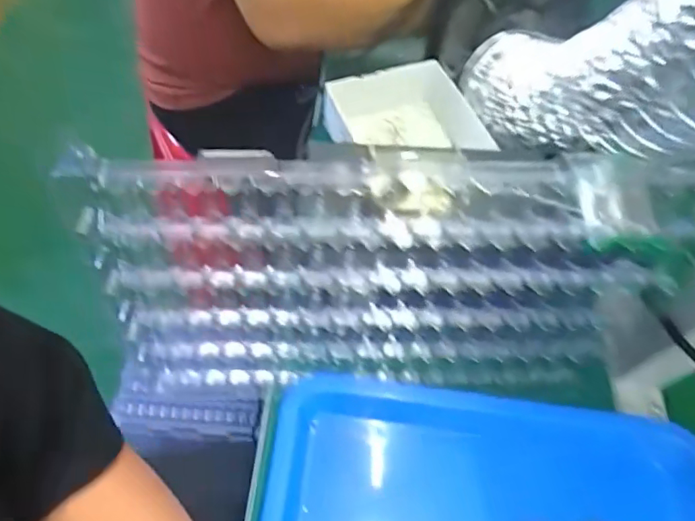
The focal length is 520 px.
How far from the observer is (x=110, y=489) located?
1.003 ft

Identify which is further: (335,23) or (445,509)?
(335,23)

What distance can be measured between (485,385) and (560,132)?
222 millimetres

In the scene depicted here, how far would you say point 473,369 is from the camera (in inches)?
16.79

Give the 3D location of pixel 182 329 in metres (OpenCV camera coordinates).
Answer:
(-0.117, 0.049, 0.355)

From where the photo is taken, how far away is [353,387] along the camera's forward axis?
1.358 ft

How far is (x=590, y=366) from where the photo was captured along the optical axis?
431mm

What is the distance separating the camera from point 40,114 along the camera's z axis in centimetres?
158.9

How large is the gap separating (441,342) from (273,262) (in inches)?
5.86

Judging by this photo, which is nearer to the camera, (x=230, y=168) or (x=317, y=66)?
(x=230, y=168)

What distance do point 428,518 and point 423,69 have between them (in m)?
0.468

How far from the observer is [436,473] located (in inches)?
16.11

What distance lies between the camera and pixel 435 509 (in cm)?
40.3

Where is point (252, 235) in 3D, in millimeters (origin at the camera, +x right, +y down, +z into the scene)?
(-56, -14, 298)

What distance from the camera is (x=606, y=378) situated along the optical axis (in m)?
0.436

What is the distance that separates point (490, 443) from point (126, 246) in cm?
30.6

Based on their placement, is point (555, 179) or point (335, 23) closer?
point (555, 179)

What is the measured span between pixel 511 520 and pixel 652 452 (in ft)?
0.377

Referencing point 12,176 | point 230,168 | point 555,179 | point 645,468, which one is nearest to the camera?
point 230,168

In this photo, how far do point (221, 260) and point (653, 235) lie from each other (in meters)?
0.259

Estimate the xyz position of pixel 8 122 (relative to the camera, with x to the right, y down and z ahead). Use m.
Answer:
(-1.082, -0.441, 1.595)

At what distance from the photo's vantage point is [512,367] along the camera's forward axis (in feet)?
1.385

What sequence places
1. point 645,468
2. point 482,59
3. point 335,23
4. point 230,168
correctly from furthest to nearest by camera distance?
point 335,23, point 482,59, point 645,468, point 230,168
